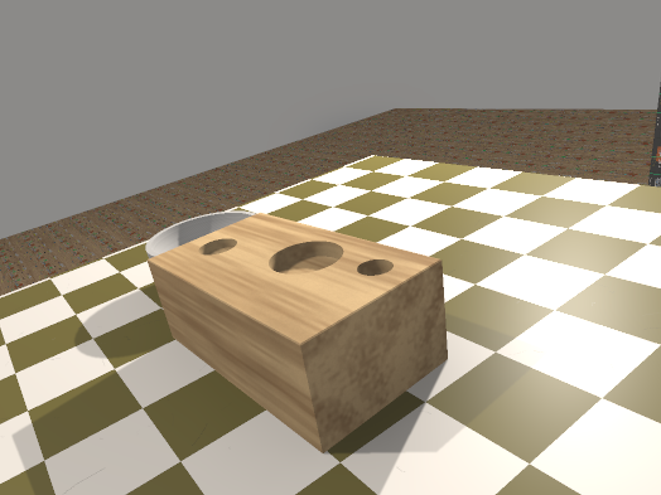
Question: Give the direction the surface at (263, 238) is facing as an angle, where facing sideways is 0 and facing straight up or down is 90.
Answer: ~90°

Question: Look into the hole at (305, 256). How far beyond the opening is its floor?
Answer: ~0.009 meters

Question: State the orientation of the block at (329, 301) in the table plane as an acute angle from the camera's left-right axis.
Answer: ~48°

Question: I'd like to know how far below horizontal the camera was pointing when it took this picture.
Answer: ~23°

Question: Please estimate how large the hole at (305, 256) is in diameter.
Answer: ~0.036 meters

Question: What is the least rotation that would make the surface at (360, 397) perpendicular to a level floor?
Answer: ~0°

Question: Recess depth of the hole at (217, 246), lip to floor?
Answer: ~0.006 meters

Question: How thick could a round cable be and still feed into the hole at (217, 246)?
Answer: ~0.022 meters

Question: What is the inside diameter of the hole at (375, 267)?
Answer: ~0.016 meters

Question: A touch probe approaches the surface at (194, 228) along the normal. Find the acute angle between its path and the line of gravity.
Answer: ~80°

